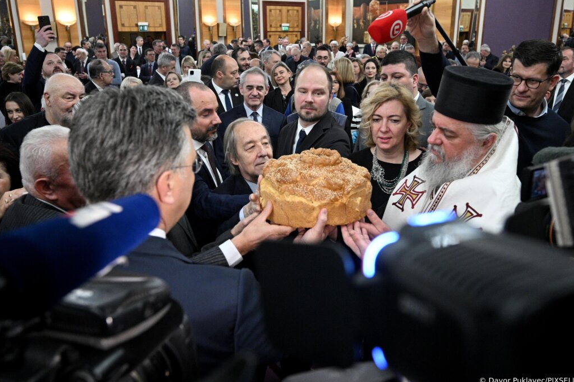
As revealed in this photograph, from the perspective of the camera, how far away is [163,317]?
26.0 inches

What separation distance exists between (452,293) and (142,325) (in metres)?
0.42

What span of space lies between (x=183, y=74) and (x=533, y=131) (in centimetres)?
690

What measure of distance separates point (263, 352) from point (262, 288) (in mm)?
527

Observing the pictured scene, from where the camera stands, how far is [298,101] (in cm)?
345

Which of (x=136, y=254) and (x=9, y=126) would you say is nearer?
(x=136, y=254)

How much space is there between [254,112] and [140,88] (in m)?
3.31

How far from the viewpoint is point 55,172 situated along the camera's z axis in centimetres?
175

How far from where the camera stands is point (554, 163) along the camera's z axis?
2.17 ft

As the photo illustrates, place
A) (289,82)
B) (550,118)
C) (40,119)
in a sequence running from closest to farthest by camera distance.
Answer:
(550,118)
(40,119)
(289,82)

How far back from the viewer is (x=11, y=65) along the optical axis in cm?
613

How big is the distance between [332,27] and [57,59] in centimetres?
1646

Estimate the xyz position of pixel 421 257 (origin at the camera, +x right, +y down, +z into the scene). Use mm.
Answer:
(168, 83, 533)

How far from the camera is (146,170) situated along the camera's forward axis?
112 centimetres

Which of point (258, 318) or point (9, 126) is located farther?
point (9, 126)

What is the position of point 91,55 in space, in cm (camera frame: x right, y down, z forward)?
(-600, -417, 1305)

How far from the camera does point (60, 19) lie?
15.7 meters

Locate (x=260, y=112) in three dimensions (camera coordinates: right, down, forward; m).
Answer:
(-0.28, -0.84, 4.51)

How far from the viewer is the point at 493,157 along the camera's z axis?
1.81m

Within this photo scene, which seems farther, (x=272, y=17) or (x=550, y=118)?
(x=272, y=17)

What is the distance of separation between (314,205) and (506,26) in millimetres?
14466

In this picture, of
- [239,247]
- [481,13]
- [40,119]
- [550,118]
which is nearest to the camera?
[239,247]

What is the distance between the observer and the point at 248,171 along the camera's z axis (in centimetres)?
262
